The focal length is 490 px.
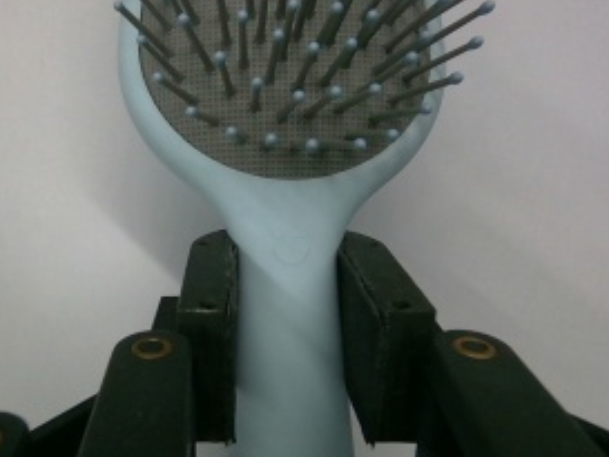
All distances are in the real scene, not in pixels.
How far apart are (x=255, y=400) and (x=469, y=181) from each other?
0.379ft

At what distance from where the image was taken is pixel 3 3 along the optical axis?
0.157 metres

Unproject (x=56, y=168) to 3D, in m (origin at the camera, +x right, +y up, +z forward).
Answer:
(-0.076, 0.019, 0.141)

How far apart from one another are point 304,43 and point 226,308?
5.3 cm

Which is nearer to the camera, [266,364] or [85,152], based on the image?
[266,364]

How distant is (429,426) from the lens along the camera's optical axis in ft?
0.236

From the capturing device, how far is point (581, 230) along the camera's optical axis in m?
0.170

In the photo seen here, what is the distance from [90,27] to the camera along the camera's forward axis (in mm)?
160

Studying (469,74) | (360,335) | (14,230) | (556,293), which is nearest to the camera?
(360,335)

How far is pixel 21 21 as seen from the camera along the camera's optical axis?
156 millimetres

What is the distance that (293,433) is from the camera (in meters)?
0.079

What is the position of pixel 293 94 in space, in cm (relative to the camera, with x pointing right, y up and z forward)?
(-0.2, 2.4, 8.8)

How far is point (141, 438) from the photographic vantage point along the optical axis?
0.050 metres

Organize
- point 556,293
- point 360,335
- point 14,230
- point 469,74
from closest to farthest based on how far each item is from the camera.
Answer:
point 360,335 < point 14,230 < point 556,293 < point 469,74

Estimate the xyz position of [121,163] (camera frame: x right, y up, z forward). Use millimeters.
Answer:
(-57, 20, 146)

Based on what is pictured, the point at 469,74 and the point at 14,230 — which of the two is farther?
the point at 469,74

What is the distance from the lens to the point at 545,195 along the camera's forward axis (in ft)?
0.564

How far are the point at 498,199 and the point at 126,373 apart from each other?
0.141m

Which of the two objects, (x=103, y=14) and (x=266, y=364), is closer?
(x=266, y=364)

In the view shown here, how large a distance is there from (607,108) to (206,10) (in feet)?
0.523

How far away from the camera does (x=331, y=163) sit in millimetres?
95

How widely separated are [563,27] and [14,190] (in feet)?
0.672

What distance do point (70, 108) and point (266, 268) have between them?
0.335 ft
